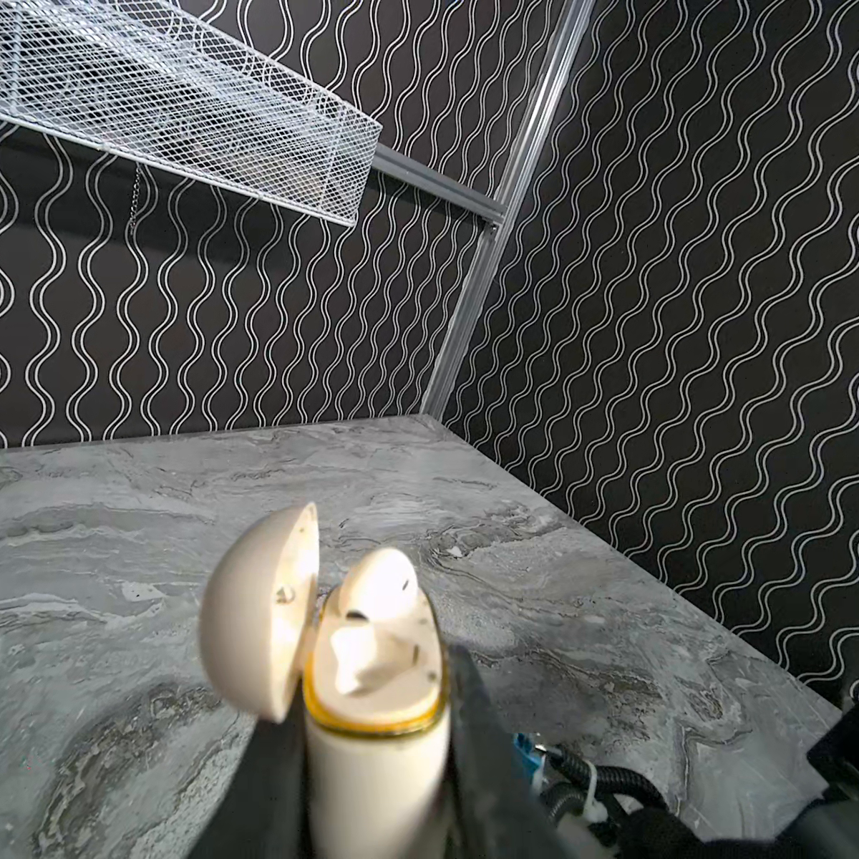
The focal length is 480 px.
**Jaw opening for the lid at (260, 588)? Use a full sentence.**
The estimated width of the lid at (260, 588) is 1.7 centimetres.

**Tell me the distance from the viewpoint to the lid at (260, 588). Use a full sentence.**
The z-distance from the camera to the lid at (260, 588) is 7.1 centimetres.

